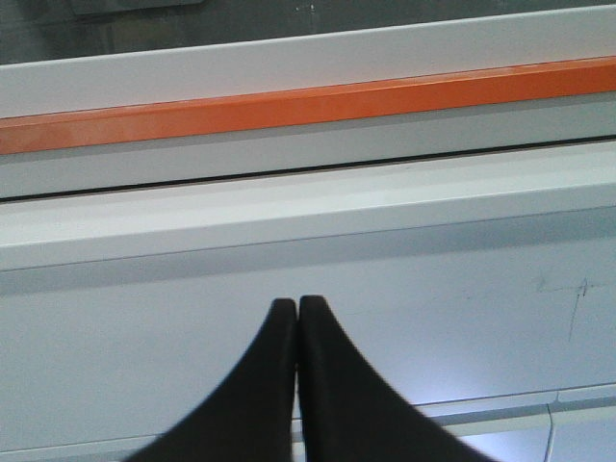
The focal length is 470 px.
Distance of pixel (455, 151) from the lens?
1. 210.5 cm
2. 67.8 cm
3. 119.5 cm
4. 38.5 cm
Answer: 4
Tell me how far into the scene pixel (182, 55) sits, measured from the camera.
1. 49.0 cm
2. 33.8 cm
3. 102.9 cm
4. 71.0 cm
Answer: 2
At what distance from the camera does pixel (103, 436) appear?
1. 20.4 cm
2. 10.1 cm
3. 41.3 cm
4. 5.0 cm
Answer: 3
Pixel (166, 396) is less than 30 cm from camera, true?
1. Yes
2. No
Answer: 2
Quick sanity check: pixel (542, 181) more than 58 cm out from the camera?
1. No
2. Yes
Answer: 1
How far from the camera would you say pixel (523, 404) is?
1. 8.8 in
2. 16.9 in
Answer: 2
